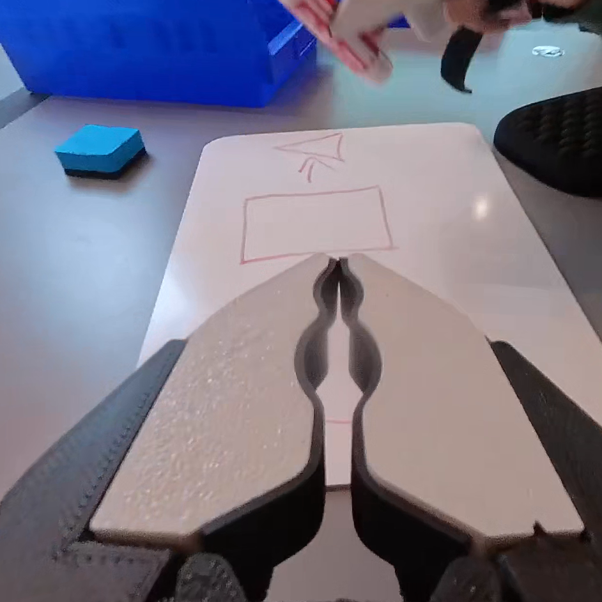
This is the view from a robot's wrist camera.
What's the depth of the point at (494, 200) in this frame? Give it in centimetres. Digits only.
34.4

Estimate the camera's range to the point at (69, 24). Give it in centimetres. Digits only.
48.5

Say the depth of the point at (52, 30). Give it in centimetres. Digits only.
49.6

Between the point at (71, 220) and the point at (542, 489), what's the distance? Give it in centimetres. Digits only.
37.1

